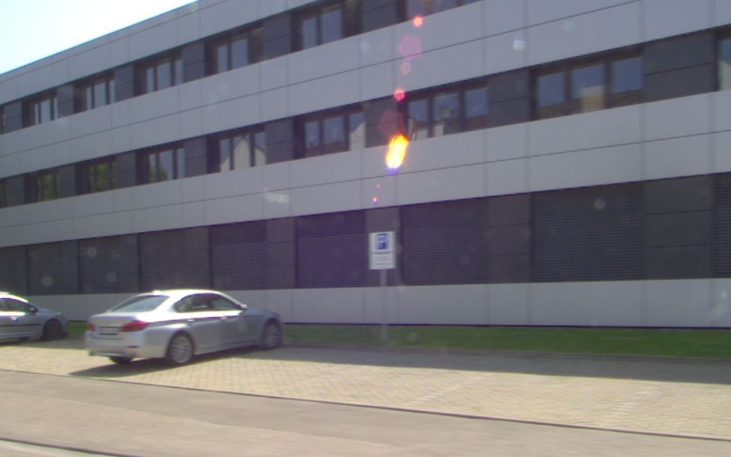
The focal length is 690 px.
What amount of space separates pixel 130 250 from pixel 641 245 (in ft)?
62.2

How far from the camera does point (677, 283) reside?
52.6ft

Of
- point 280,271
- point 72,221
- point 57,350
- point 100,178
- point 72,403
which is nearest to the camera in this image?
point 72,403

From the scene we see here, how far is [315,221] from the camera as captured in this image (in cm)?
2227

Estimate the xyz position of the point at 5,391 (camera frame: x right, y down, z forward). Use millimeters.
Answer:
(-5979, 2594, 11054)

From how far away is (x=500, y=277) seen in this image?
60.9ft

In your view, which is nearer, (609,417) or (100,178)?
(609,417)

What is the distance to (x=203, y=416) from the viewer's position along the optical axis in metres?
8.70

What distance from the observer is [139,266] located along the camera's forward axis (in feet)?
87.8

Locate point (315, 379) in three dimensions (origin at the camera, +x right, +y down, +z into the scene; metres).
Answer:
(-0.83, 2.43, 11.36)

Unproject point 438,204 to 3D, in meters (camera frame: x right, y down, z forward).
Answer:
(2.07, -0.62, 19.80)

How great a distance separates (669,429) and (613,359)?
16.4ft

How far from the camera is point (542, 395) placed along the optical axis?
362 inches

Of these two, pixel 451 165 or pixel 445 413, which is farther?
pixel 451 165

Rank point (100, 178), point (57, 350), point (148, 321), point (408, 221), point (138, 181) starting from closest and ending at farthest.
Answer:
point (148, 321) → point (57, 350) → point (408, 221) → point (138, 181) → point (100, 178)

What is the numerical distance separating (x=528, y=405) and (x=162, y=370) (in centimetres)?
747

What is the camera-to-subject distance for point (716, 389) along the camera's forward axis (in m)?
9.27

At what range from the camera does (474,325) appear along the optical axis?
61.3 feet

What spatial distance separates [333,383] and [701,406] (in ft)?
17.3

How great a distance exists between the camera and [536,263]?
18.1 meters

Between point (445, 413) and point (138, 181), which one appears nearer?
point (445, 413)

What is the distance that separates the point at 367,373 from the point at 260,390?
7.16 ft

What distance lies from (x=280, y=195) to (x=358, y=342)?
833 cm
